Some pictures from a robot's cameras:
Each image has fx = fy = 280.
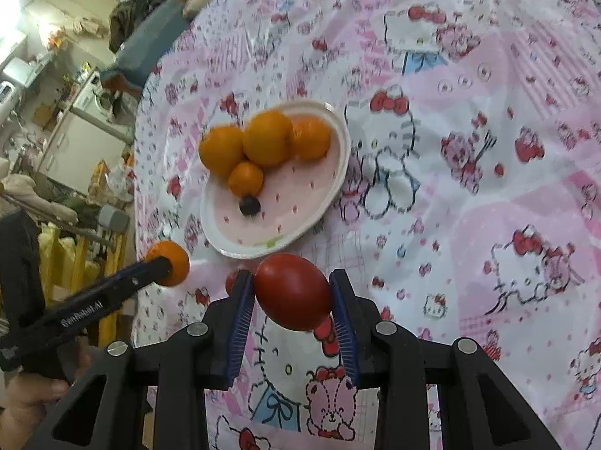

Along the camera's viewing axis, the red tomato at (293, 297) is 10.8 cm out.
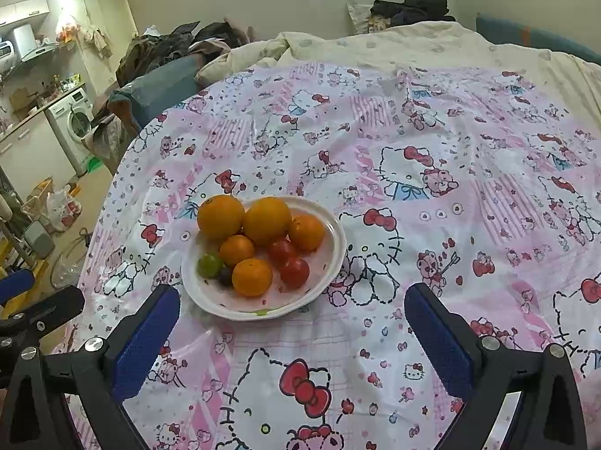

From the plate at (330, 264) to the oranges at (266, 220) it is 9.0 cm.
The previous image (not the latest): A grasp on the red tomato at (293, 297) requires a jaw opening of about 3.8 cm.
